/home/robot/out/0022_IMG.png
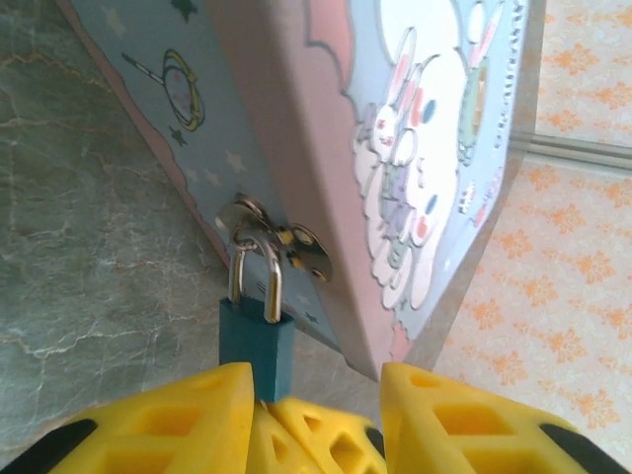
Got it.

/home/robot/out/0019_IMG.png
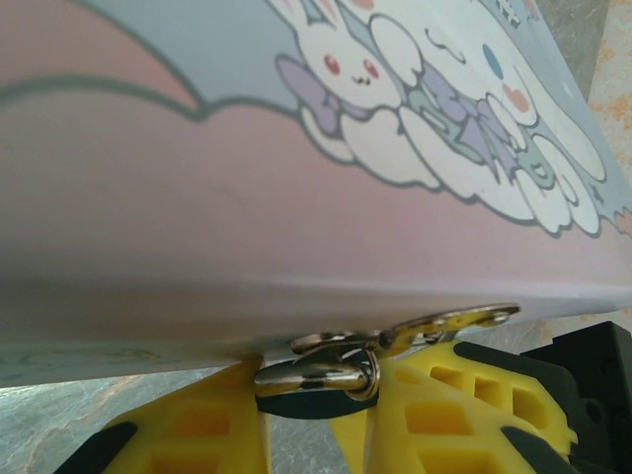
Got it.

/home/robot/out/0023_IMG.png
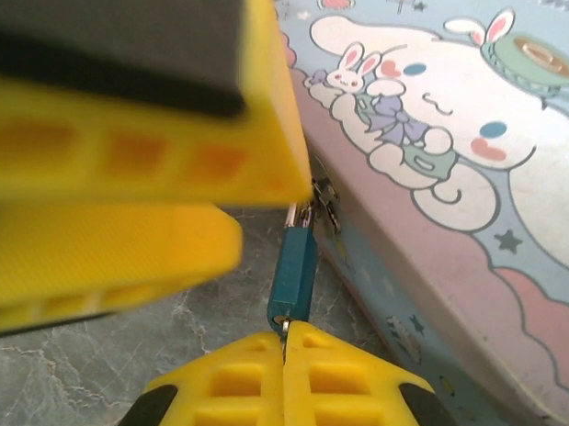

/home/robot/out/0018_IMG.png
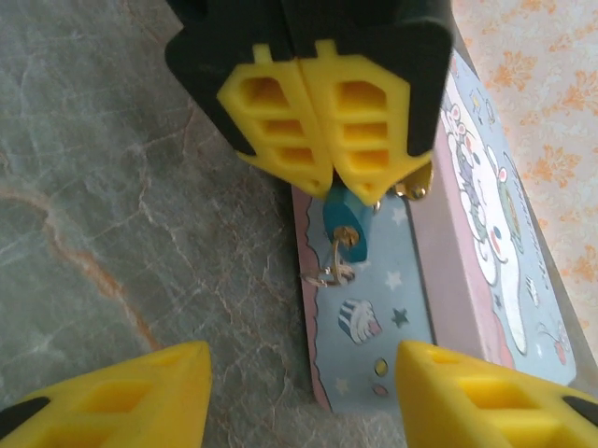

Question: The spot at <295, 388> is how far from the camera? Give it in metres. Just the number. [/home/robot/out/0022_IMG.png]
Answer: 0.256

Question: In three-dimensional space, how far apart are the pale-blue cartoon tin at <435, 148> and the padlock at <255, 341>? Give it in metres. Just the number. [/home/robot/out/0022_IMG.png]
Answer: 0.076

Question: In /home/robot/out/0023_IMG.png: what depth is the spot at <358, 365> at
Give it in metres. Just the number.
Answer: 0.071

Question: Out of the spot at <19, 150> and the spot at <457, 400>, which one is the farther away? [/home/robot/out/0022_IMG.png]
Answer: spot at <19, 150>

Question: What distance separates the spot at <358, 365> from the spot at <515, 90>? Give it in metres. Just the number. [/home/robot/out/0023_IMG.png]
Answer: 0.096

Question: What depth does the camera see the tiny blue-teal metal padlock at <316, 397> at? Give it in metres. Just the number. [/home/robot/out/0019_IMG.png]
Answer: 0.074

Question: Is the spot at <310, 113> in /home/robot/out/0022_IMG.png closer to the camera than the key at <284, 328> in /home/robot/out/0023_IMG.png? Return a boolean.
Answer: true

